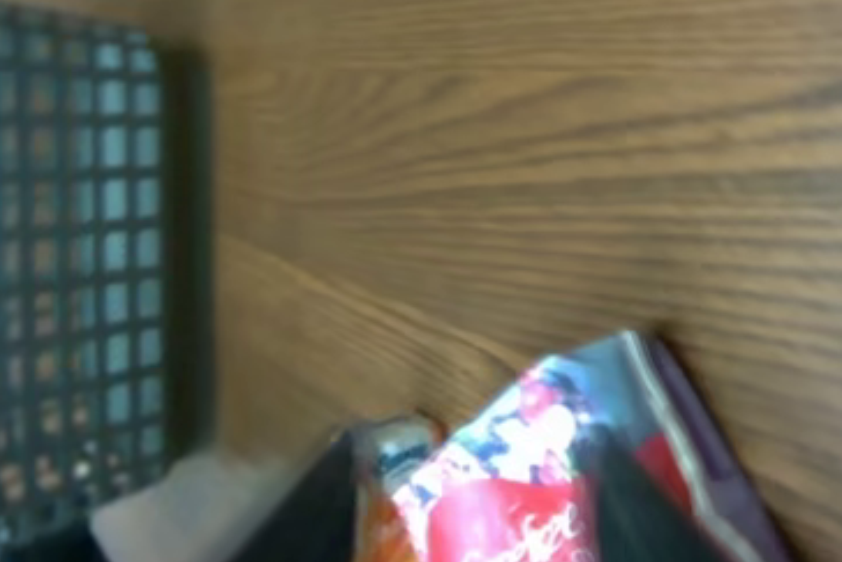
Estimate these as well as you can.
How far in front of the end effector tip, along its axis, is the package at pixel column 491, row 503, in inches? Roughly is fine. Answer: 5in
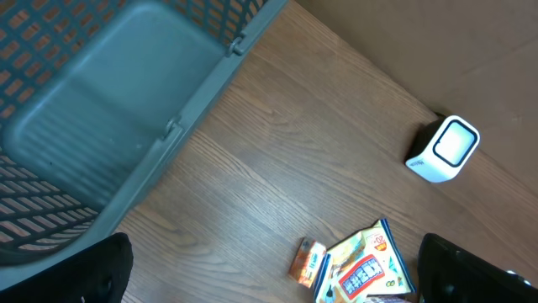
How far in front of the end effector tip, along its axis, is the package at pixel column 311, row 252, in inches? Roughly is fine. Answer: 11in
